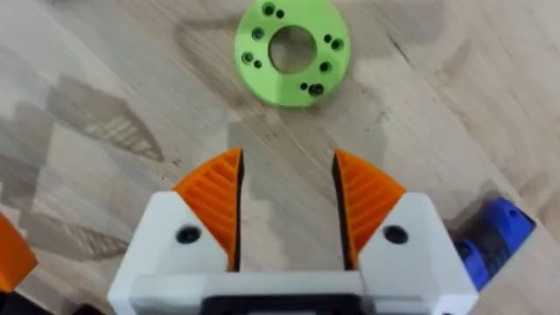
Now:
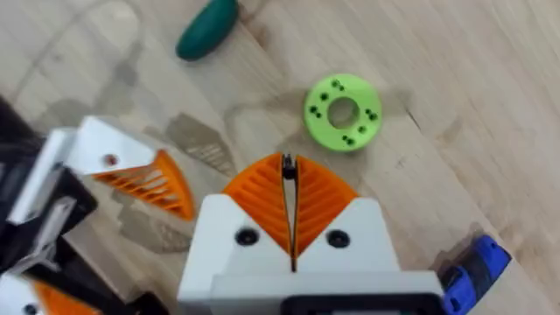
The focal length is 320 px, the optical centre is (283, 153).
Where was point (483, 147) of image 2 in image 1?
[500, 79]
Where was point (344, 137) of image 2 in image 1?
[303, 86]
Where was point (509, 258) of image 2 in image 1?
[533, 225]
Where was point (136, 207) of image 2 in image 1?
[39, 211]
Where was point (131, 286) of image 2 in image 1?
[62, 301]
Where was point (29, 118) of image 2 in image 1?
out of view
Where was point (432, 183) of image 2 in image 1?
[430, 137]
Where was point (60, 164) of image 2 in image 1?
out of view
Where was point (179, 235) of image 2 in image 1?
[104, 238]
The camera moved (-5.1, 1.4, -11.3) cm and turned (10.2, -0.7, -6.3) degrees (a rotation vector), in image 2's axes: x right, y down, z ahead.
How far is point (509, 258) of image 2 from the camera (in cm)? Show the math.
Match in image 1: (533, 225)
Lens distortion: small
With the camera's turn undone = (533, 225) rotated by (-10.2, 0.7, 6.3) degrees = (543, 319)
Disparity in y = 319 - 258 = 61 px
Pixels from centre = 319 - 153 = 166 px
Depth = (focal length * move down - pixels from centre * move ahead) / disparity = (320 * 1.4 - 166 * (-11.3)) / 61 = (448 - (-1875.8)) / 61 = 2323.8 / 61 = 38.1 cm
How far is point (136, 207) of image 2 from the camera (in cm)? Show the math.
Match in image 1: (39, 211)
Lens distortion: small
With the camera's turn undone = (39, 211) rotated by (-10.2, 0.7, 6.3) degrees = (27, 243)
Disparity in x = 27 - 136 = -109 px
Pixels from centre = 27 - 283 = -256 px
Depth = (focal length * move right - pixels from centre * move ahead) / disparity = (320 * (-5.1) - (-256) * (-11.3)) / (-109) = (-1632 - 2892.8) / (-109) = -4524.8 / (-109) = 41.5 cm
